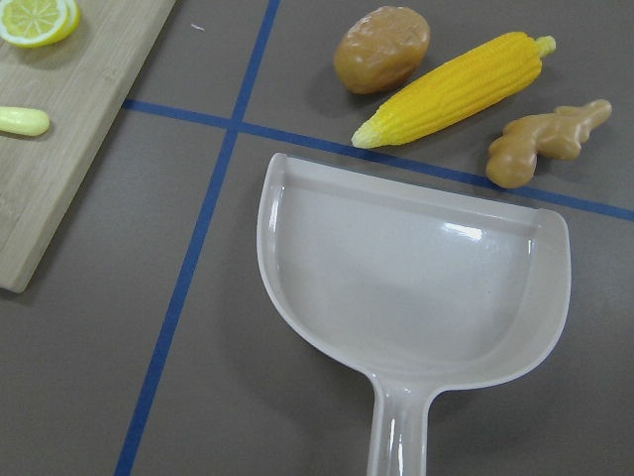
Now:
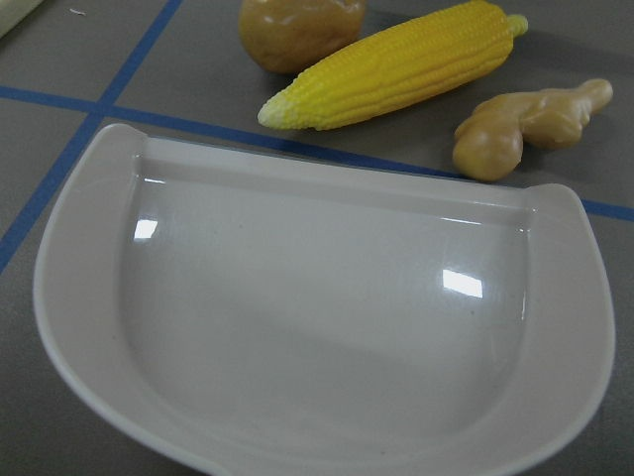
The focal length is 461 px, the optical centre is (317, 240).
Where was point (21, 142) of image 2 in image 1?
[186, 155]
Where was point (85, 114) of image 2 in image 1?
[225, 130]
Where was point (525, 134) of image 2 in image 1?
[539, 151]
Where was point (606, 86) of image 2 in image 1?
[607, 106]
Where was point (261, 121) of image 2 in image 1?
[354, 144]
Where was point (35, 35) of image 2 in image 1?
[170, 53]
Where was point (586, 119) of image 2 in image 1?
[586, 136]
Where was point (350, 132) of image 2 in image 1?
[413, 142]
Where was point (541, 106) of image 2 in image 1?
[553, 128]
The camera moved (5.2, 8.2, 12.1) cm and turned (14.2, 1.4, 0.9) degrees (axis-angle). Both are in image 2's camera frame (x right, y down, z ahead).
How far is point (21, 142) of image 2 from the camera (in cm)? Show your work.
In image 1: (186, 155)
Lens distortion: small
Without the rotation = (186, 155) rotated by (-14.2, -1.4, -0.9) degrees = (175, 272)
Disparity in x = 175 - 21 = 154 px
Pixels from centre = 175 - 317 = -142 px
Depth = (focal length · move right - pixels from centre · move ahead) / disparity = (461 · 5.2 - (-142) · 12.1) / 154 = (2397.2 - (-1718.2)) / 154 = 4115.4 / 154 = 26.7 cm
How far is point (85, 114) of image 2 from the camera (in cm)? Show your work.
In image 1: (225, 130)
Lens distortion: small
Without the rotation = (225, 130) rotated by (-14.2, -1.4, -0.9) degrees = (215, 248)
Disparity in y = 248 - 114 = 134 px
Pixels from centre = 248 - 240 = 8 px
Depth = (focal length · move down - pixels from centre · move ahead) / disparity = (461 · 8.2 - 8 · 12.1) / 134 = (3780.2 - 96.8) / 134 = 3683.4 / 134 = 27.5 cm
